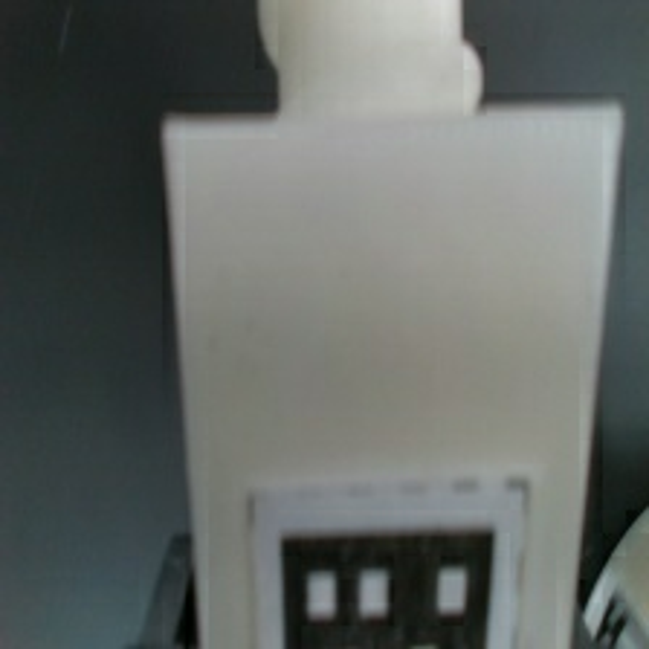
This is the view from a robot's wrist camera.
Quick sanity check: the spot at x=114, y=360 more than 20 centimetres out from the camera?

no

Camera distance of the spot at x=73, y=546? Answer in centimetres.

14.4 centimetres

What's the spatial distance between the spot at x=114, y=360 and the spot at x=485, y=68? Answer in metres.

0.117 metres

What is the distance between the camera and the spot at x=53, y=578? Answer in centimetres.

14.5 centimetres

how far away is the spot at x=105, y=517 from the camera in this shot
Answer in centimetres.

14.3 centimetres

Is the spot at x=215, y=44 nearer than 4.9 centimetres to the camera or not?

no

